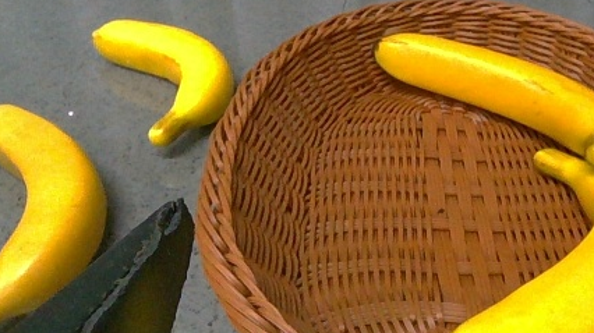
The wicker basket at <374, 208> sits 0.215 metres from the gripper's fingertips.
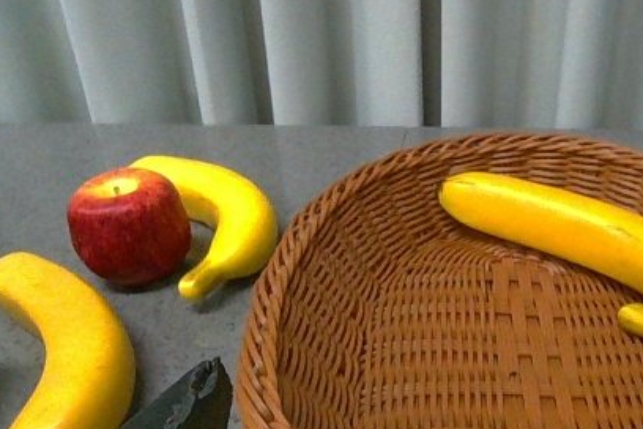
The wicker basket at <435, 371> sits 0.214 metres from the gripper's fingertips.
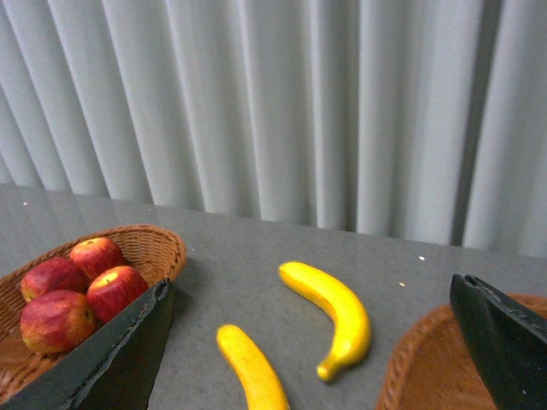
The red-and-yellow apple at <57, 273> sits 0.441 metres from the gripper's fingertips.
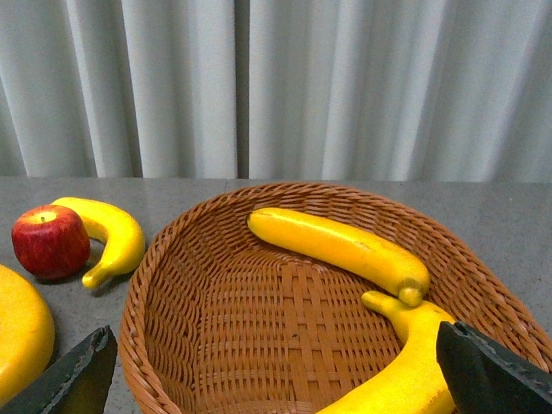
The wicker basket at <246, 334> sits 0.213 metres from the gripper's fingertips.
